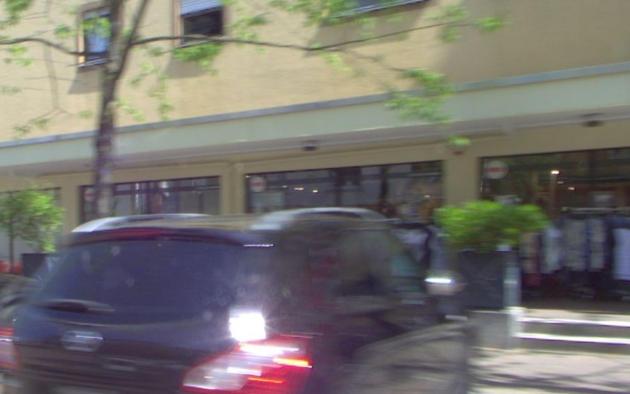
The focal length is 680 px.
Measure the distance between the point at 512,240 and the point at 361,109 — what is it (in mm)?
3306

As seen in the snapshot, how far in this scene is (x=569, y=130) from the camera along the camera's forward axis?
11.9 m

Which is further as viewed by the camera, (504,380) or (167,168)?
(167,168)

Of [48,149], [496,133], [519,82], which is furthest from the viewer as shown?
[48,149]

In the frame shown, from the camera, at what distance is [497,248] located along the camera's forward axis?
882cm

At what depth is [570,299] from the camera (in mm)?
11636

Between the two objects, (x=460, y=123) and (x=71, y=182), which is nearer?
(x=460, y=123)

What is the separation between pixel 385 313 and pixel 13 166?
12494 mm

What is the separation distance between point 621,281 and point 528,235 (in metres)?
2.86

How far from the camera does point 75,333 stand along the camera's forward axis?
8.54ft

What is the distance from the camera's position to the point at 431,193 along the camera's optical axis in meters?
22.6

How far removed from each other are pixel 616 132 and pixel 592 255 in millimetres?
2085

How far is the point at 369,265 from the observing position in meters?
3.87

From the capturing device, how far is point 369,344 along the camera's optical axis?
3.26 m

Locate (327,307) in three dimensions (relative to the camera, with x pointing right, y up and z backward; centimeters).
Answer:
(5, -47, -307)

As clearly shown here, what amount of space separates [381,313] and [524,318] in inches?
248

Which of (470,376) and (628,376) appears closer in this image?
(470,376)

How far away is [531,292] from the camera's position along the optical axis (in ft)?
36.7

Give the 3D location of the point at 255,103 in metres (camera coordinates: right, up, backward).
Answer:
(-1.24, 1.81, -14.05)

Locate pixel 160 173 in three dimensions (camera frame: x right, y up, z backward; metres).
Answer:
(-3.42, 0.52, -14.81)

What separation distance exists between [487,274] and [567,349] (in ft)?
3.87

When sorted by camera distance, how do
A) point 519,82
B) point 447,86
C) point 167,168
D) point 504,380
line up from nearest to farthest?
point 504,380
point 447,86
point 519,82
point 167,168

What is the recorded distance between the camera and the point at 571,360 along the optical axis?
7992mm
